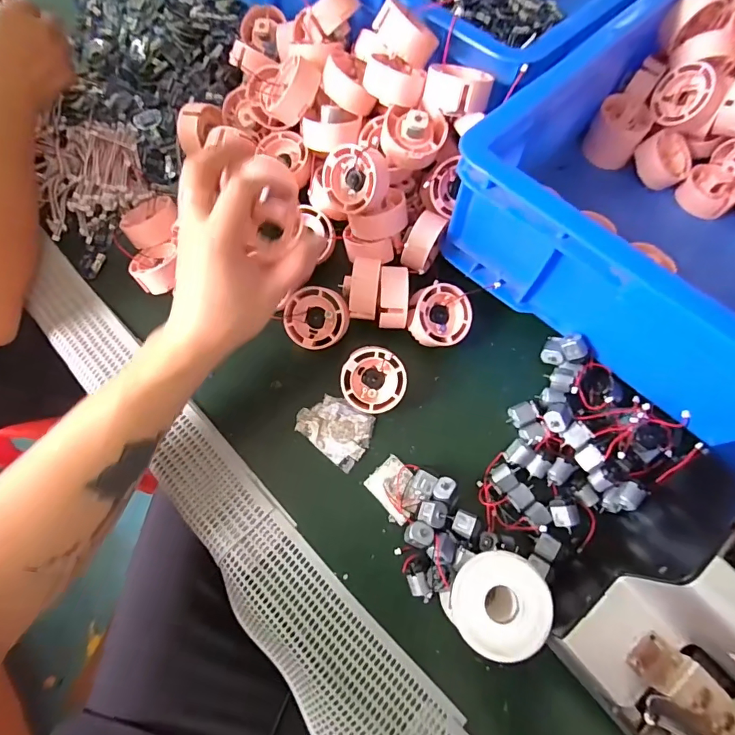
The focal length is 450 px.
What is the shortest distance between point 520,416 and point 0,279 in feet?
1.576

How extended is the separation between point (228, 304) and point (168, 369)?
0.061m

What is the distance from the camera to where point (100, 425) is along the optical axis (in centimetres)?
30.6

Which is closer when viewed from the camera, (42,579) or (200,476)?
(42,579)

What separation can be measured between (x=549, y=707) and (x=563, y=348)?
34.2 centimetres

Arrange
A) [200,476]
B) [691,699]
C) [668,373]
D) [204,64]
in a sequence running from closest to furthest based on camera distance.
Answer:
1. [691,699]
2. [668,373]
3. [200,476]
4. [204,64]

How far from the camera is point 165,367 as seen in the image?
31.0cm

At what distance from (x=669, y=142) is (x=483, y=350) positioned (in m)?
0.307

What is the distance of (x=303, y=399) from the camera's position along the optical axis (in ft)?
1.453

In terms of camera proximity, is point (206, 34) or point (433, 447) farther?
point (206, 34)

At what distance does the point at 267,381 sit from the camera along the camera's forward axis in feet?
1.416

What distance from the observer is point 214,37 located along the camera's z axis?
521 millimetres

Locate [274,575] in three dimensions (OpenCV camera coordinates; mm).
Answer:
(-73, 164, 354)

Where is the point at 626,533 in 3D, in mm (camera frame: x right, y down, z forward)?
(204, 131, 354)

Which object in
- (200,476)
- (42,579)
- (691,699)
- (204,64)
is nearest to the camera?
(691,699)

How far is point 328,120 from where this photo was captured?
40.9 centimetres

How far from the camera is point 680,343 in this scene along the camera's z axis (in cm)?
30.6

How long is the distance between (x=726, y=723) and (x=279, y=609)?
0.921 feet

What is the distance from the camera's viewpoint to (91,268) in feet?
1.455

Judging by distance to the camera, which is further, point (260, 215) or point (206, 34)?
point (206, 34)

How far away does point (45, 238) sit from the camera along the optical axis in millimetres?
453

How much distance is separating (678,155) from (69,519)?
25.03 inches

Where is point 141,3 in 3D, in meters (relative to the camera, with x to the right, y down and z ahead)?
(-0.273, -0.439, 0.542)
